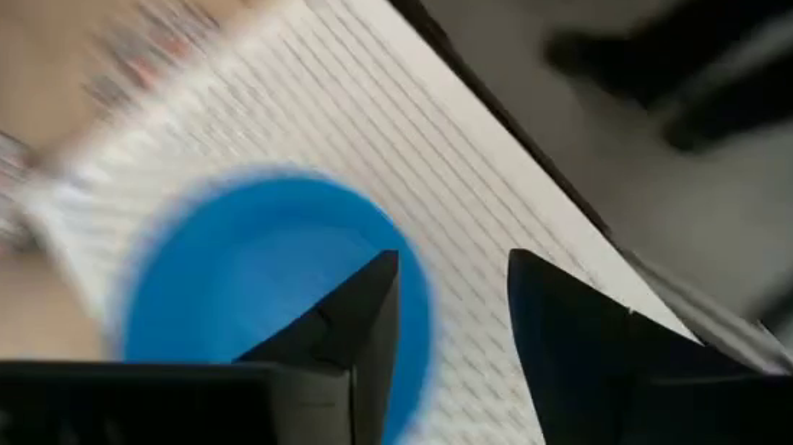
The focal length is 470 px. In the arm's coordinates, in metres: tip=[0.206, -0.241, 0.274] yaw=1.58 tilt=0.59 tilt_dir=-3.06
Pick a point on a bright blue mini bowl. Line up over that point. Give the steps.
Bright blue mini bowl: pixel (256, 279)
Going straight down, the gripper lands at: (430, 289)
Offset right in the picture ≈ -0.080 m
Offset up in the picture ≈ 0.004 m
Picture right, in the arm's axes = (cos(yaw), sin(yaw)) = (cos(1.58), sin(1.58)) = (-0.009, 1.000)
Picture up, in the arm's axes = (-sin(yaw), cos(yaw)) = (-1.000, -0.009)
Move = offset right × picture right + offset up × picture up = -0.080 × (-0.009, 1.000) + 0.004 × (-1.000, -0.009) = (-0.003, -0.080) m
Target = tip + move = (0.206, -0.241) + (-0.003, -0.080) = (0.203, -0.321) m
Length of the move = √((-0.003)² + (-0.080)²) = 0.080 m
Lined up to begin with (within 0.02 m)? 0.080 ≥ 0.02, so no
